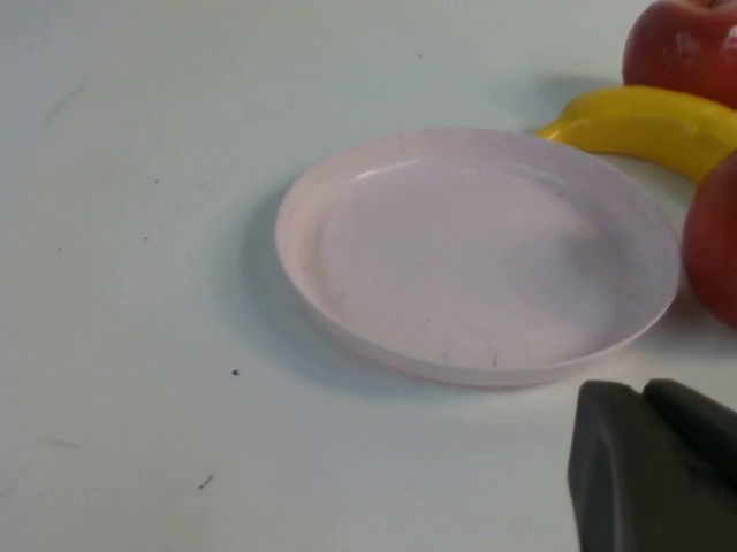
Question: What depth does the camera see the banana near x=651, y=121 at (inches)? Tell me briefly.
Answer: About 15 inches from the camera.

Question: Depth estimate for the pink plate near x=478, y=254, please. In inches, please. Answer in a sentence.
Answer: The camera is 13 inches from the pink plate near x=478, y=254.

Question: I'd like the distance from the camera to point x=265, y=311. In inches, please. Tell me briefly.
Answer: Depth: 12 inches.

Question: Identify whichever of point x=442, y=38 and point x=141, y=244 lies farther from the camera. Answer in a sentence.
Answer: My answer is point x=442, y=38.

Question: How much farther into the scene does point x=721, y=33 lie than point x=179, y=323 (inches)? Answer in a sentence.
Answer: Depth difference is 3 inches.

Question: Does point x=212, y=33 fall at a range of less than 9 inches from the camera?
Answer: No.

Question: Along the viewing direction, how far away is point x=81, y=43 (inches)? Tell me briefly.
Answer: Roughly 20 inches.

